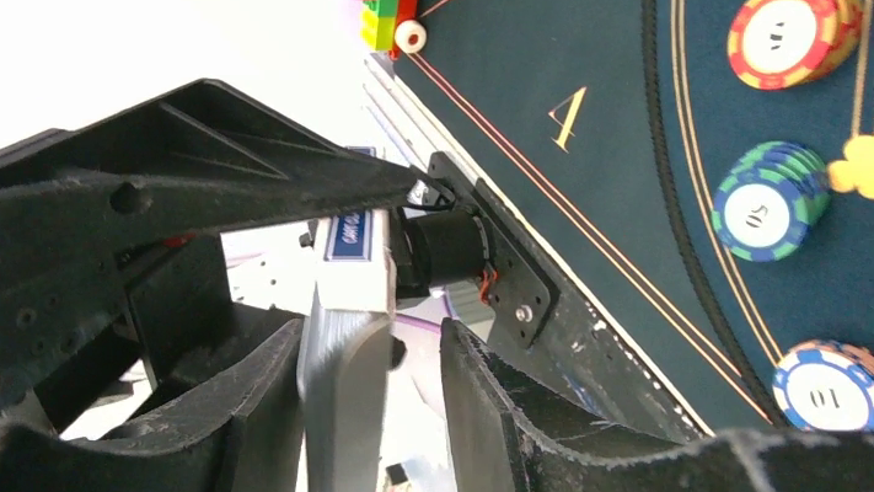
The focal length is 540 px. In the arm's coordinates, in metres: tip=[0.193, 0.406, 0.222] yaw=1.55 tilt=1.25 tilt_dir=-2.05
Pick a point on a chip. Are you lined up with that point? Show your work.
Chip: at (786, 28)
Spot straight below the gripper: (840, 266)
Offset right in the picture ~ -0.033 m
Offset up in the picture ~ 0.089 m
Picture right, in the arm's axes = (cos(yaw), sin(yaw)) = (cos(1.55), sin(1.55)) = (0.021, 1.000)
Picture up, in the arm's axes = (-sin(yaw), cos(yaw)) = (-1.000, 0.021)
Move = offset right * picture right + offset up * picture up = -0.033 * (0.021, 1.000) + 0.089 * (-1.000, 0.021) = (-0.090, -0.031) m
New position = tip + move = (0.193, 0.406) + (-0.090, -0.031) = (0.103, 0.375) m
Distance to move = sqrt((-0.090)**2 + (-0.031)**2) = 0.095 m
Lined up (within 0.02 m)? 0.095 >= 0.02, so no
